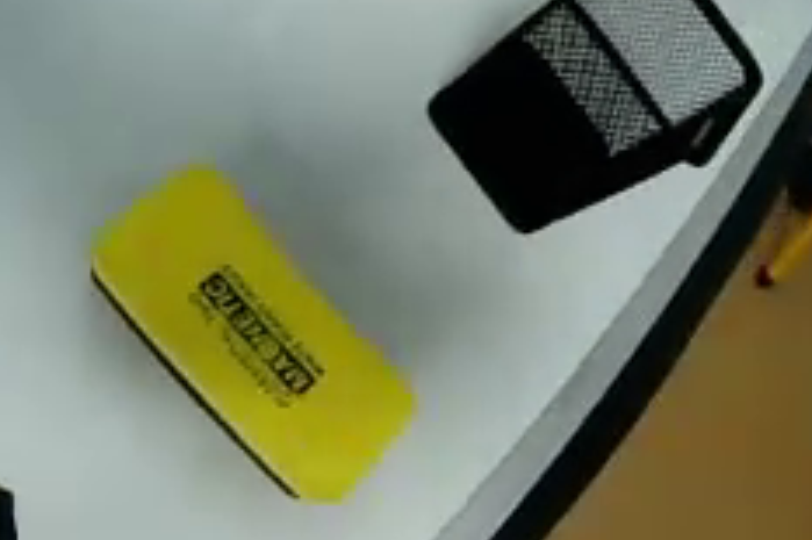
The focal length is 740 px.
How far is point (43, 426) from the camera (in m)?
0.196
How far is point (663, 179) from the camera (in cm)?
36.5
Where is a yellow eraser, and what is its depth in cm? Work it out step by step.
Pixel: (189, 266)
Edge pixels: (136, 204), (368, 464)
Span in the image = sqrt((368 - 136)^2 + (464 - 204)^2) = 348 px
True span ≈ 10.7 cm
Distance from the camera = focal length * true span / span in the image = 740 * 10.7 / 348 = 22.8 cm
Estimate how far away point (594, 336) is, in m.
0.310
